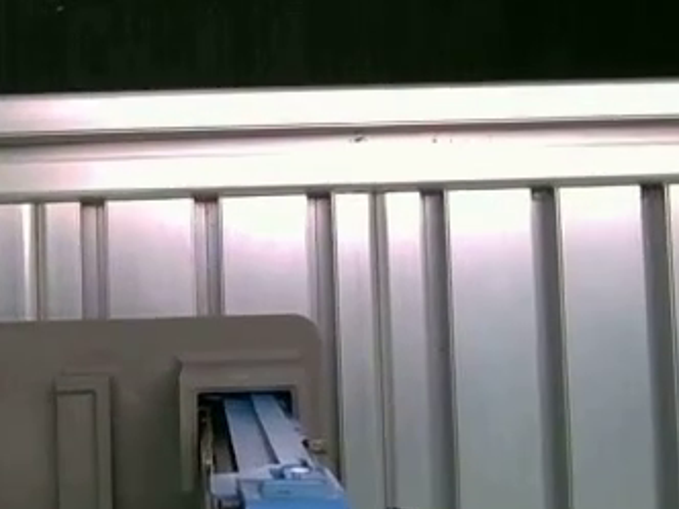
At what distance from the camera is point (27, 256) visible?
0.877 feet

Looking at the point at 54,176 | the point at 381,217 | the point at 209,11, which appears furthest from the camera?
the point at 209,11

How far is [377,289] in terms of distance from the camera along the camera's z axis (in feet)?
0.946

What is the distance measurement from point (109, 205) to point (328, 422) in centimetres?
10.7

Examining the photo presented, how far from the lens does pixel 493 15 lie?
114.1 cm

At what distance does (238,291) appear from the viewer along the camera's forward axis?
279 millimetres

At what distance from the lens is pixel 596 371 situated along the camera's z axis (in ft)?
0.986

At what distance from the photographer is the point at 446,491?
29.2cm

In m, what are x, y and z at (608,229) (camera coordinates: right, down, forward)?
(0.094, -0.009, 0.302)

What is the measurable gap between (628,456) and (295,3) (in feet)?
2.976

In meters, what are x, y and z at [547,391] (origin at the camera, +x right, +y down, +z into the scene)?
(0.071, 0.048, 0.298)

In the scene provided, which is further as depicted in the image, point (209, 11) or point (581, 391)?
point (209, 11)

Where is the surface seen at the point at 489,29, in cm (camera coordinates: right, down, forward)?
(20.4, -31.0, 114.1)

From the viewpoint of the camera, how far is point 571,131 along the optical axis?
30.0 cm

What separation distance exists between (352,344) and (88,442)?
0.312ft

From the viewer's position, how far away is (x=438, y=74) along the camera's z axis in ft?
3.706

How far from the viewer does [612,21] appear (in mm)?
1174

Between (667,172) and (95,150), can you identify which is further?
(667,172)

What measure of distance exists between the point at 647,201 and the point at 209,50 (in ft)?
2.824

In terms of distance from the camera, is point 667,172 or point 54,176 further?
point 667,172

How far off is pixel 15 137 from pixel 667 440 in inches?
9.92

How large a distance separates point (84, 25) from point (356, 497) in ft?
3.043

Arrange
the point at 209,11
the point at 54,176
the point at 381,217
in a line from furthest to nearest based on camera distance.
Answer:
the point at 209,11 > the point at 381,217 > the point at 54,176
